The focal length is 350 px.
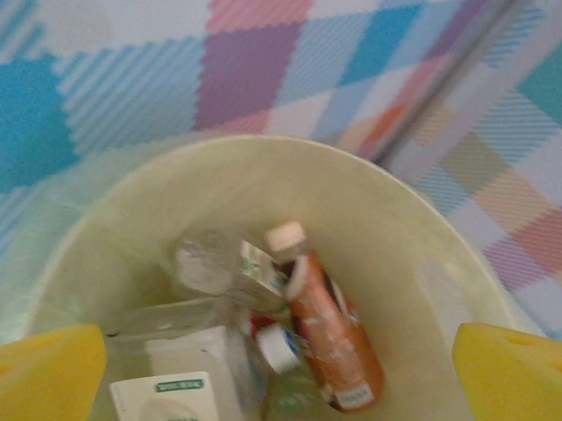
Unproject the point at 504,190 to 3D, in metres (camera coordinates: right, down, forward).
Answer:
(0.370, -0.034, 0.575)

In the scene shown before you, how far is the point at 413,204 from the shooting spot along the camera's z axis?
25.0cm

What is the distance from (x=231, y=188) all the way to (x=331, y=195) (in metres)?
0.078

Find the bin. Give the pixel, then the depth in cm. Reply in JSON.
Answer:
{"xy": [413, 206], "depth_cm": 25.0}

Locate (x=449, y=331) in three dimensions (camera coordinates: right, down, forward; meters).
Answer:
(0.121, 0.087, 0.250)

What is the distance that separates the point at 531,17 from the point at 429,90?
0.497 feet

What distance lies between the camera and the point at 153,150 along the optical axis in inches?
10.36

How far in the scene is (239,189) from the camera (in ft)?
0.843

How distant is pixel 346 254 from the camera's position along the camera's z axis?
30.4 cm

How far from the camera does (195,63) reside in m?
0.222

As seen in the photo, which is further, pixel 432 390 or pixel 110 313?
pixel 432 390

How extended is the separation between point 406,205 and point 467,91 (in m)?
0.413

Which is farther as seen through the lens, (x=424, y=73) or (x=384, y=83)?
(x=424, y=73)

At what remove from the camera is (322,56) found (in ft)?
1.016

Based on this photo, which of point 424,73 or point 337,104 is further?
point 424,73

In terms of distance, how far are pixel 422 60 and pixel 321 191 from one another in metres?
0.315

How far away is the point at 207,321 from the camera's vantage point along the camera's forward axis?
211mm

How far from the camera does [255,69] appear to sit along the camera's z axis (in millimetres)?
265
